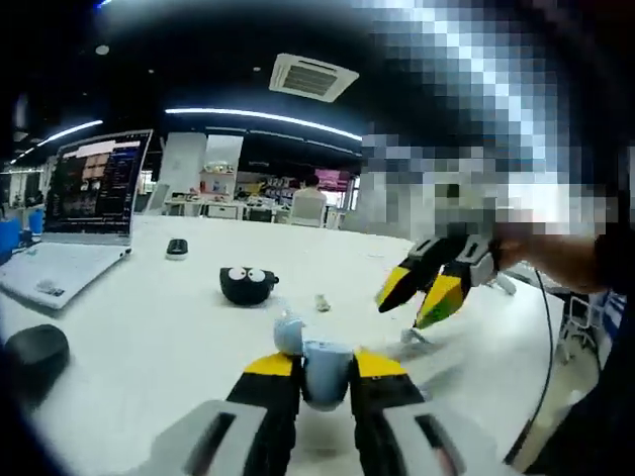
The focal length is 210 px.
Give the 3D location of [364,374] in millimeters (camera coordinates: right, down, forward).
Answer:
(19, 56, 74)

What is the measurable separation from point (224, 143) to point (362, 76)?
2.777 metres

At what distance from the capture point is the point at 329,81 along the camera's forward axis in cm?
206.3

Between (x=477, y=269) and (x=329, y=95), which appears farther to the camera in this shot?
(x=329, y=95)

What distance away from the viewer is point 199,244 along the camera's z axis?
474mm

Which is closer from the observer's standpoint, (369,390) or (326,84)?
(369,390)

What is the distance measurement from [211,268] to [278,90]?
2.940 metres

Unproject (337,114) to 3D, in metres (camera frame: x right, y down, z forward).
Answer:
(0.324, -2.149, 3.240)

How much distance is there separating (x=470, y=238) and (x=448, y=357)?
0.129 metres

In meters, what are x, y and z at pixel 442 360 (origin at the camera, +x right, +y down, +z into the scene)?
(0.129, 0.125, 0.165)

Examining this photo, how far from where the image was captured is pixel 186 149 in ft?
13.712

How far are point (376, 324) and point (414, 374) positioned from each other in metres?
0.091

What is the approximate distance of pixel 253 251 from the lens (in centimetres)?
49.2

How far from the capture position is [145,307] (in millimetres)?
170

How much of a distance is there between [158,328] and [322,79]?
9.032ft

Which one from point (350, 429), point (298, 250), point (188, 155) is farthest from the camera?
point (188, 155)

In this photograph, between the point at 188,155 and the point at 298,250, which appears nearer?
the point at 298,250

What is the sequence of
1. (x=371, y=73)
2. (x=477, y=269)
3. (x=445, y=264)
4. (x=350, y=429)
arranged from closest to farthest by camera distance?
(x=350, y=429), (x=477, y=269), (x=445, y=264), (x=371, y=73)

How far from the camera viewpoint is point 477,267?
139 millimetres

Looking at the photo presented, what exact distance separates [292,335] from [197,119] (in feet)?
17.214

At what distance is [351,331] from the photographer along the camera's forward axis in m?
0.215

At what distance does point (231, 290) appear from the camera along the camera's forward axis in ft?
0.750

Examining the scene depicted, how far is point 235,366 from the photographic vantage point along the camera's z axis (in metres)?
0.135
